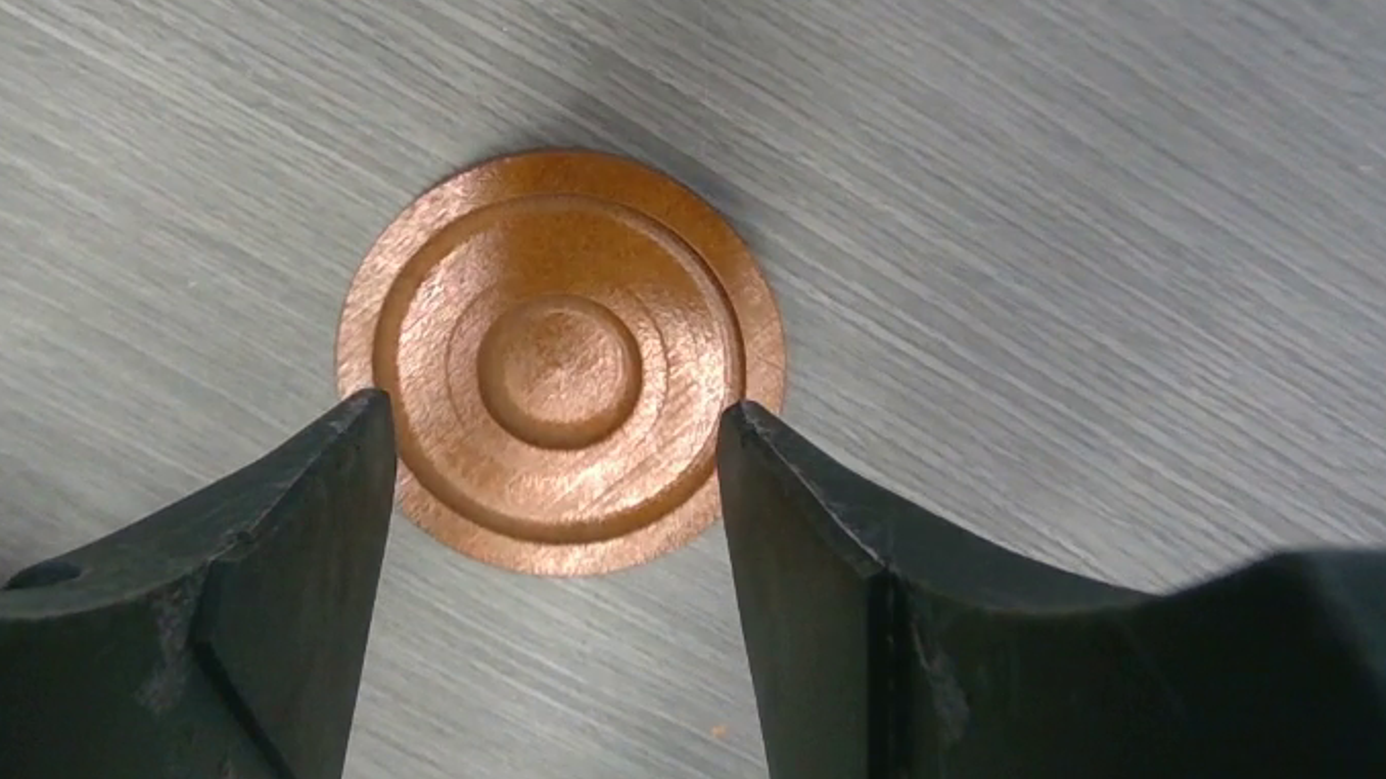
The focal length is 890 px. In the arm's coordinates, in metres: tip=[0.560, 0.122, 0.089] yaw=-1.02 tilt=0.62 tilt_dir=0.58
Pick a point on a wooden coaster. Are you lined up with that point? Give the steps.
Wooden coaster: pixel (561, 322)
Where the gripper would land, going straight down: (564, 313)
Offset right in the picture ≈ 0.000 m
Offset up in the picture ≈ -0.002 m
Picture right, in the arm's axes = (cos(yaw), sin(yaw)) = (cos(-1.02), sin(-1.02)) = (0.523, -0.852)
Picture up, in the arm's axes = (-sin(yaw), cos(yaw)) = (0.852, 0.523)
Move = offset right × picture right + offset up × picture up = 0.000 × (0.523, -0.852) + (-0.002) × (0.852, 0.523) = (-0.002, -0.001) m
Goal = tip + move = (0.560, 0.122) + (-0.002, -0.001) = (0.558, 0.121) m
Distance to move = √((-0.002)² + (-0.001)²) = 0.002 m
Lined up (within 0.02 m)? 0.002 < 0.02, so yes
